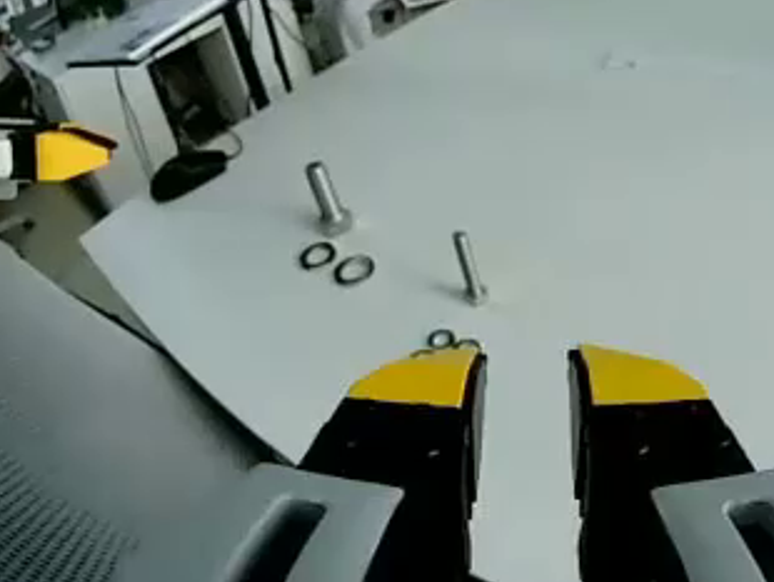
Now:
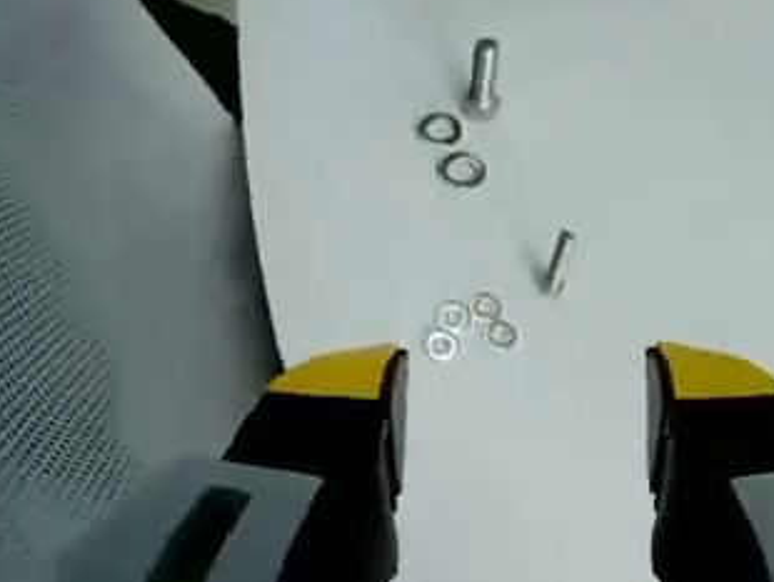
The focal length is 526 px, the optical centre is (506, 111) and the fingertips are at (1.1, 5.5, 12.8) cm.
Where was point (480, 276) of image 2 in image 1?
[419, 324]
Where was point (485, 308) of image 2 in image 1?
[441, 341]
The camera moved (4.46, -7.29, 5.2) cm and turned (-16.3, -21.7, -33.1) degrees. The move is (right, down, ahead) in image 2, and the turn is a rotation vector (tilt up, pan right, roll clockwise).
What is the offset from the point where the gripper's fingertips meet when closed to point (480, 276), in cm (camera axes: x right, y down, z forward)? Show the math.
Same point in image 1: (419, 324)
Lens distortion: large, but it has little effect on this depth
Without the rotation = (419, 324) rotated by (16.3, 21.7, 33.1) degrees = (556, 147)
Shift in y = 147 − 276 = -129 px
Pixels from centre = 147 − 111 = 36 px
Depth = (focal length × move down − pixels from centre × move ahead) / shift = (526 × (-7.29) − 36 × 5.2) / (-129) = (-3834.54 − 187.2) / (-129) = -4021.74 / (-129) = 31.2 cm
Right of the camera ≈ -1.6 cm
Down from the camera ≈ 10.1 cm
From the fingertips = (right, down, depth) − fingertips = (-1.6, 10.1, 31.2) − (1.1, 5.5, 12.8) = (-2.7, 4.6, 18.4) cm
Between the fingers? no
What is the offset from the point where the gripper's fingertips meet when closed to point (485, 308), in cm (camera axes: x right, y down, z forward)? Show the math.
Same point in image 1: (441, 341)
Lens distortion: large, but it has little effect on this depth
Without the rotation = (441, 341) rotated by (16.3, 21.7, 33.1) degrees = (564, 172)
Shift in y = 172 − 308 = -136 px
Pixels from centre = 172 − 111 = 61 px
Depth = (focal length × move down − pixels from centre × move ahead) / shift = (526 × (-7.29) − 61 × 5.2) / (-136) = (-3834.54 − 317.2) / (-136) = -4151.74 / (-136) = 30.5 cm
Right of the camera ≈ -1.3 cm
Down from the camera ≈ 12.0 cm
From the fingertips = (right, down, depth) − fingertips = (-1.3, 12.0, 30.5) − (1.1, 5.5, 12.8) = (-2.4, 6.5, 17.7) cm
Between the fingers? no
